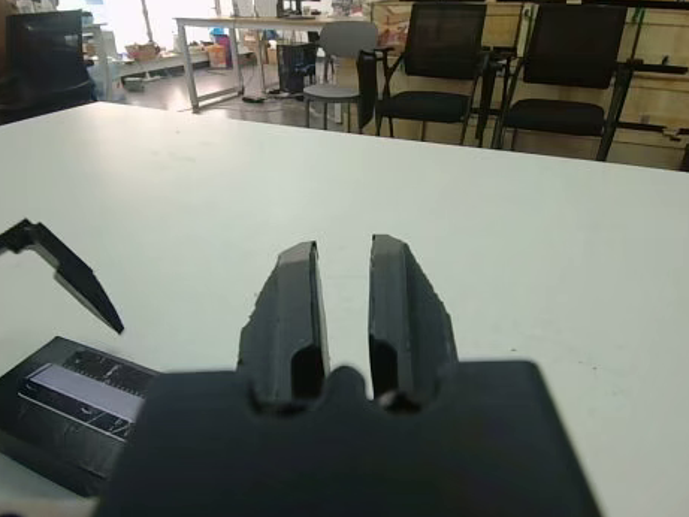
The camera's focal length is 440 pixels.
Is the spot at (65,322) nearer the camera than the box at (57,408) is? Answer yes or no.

No

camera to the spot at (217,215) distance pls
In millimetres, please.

Approx. 450 millimetres

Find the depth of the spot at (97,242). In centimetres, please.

Approx. 40.0 centimetres

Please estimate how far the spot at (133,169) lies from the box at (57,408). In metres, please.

Approx. 0.426 metres

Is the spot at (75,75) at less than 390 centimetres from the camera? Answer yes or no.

Yes

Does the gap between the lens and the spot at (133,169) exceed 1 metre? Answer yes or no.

No

